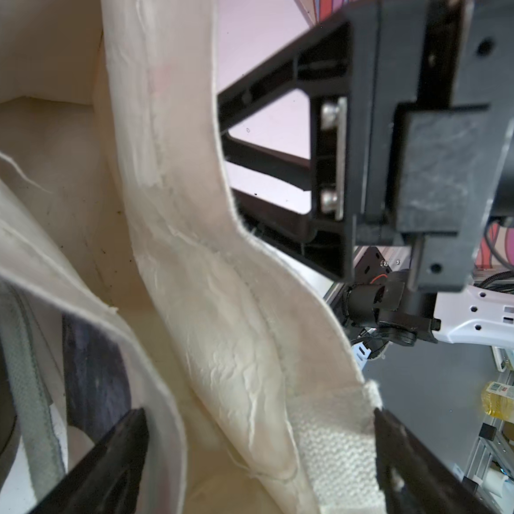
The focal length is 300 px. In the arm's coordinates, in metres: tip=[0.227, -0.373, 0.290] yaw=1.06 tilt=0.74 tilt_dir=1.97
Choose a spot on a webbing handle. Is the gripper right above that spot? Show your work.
Webbing handle: at (331, 434)
Going straight down, the gripper lands at: (139, 329)
Error right in the image ≈ 0.021 m
Error up in the image ≈ -0.003 m
Image right, in the arm's axes = (cos(yaw), sin(yaw)) = (cos(1.06), sin(1.06)) = (0.489, 0.872)
Image up, in the arm's axes = (-sin(yaw), cos(yaw)) = (-0.872, 0.489)
Move = error right * image right + error up * image up = 0.021 * (0.489, 0.872) + (-0.003) * (-0.872, 0.489) = (0.013, 0.017) m
Goal = tip + move = (0.227, -0.373) + (0.013, 0.017) = (0.240, -0.356) m
Length of the move = sqrt(0.013^2 + 0.017^2) = 0.021 m
Lined up (within 0.02 m)? 0.021 >= 0.02, so no
